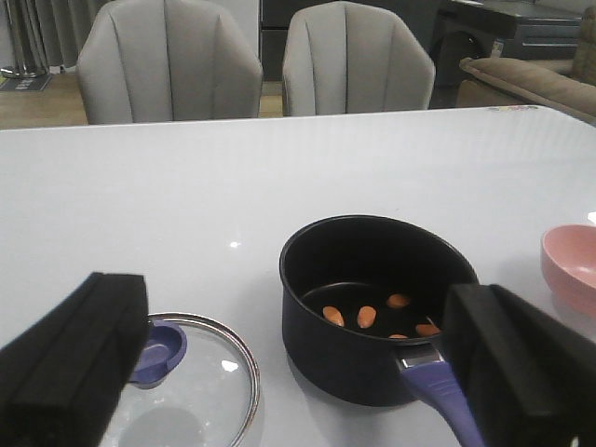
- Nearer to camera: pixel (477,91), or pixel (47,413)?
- pixel (47,413)
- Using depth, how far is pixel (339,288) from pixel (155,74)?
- Just about 96.2 cm.
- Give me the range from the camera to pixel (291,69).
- Depth: 123.5 cm.
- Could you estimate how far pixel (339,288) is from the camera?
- Pixel (339,288) sits about 49.5 cm away.
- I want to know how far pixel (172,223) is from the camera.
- Its depth is about 58.7 cm.
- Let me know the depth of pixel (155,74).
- It's 123.6 cm away.
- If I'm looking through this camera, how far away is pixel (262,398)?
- Roughly 37.8 cm.
